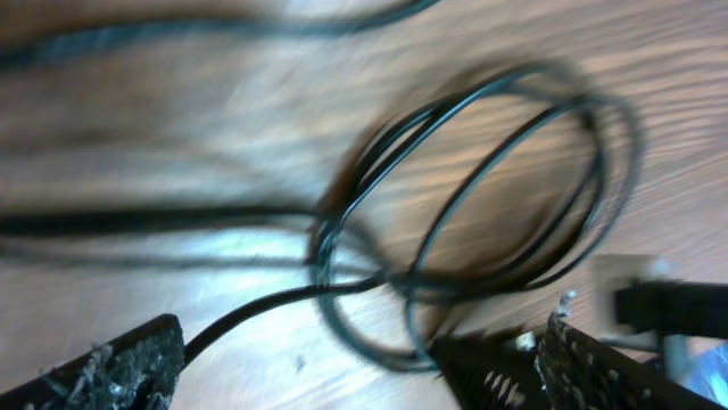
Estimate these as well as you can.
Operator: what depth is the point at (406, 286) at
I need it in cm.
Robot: 20.0 cm.
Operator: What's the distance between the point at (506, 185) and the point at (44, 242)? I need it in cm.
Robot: 19.0 cm.
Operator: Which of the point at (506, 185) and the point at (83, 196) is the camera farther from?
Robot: The point at (506, 185).
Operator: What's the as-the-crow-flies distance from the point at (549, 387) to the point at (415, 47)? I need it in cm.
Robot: 11.2 cm.
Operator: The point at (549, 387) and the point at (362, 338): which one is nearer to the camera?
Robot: The point at (549, 387).
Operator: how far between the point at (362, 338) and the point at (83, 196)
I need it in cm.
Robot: 15.2 cm.
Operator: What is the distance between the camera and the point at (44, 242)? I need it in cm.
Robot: 12.3 cm.
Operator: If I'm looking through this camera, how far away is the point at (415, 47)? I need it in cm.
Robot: 13.1 cm.
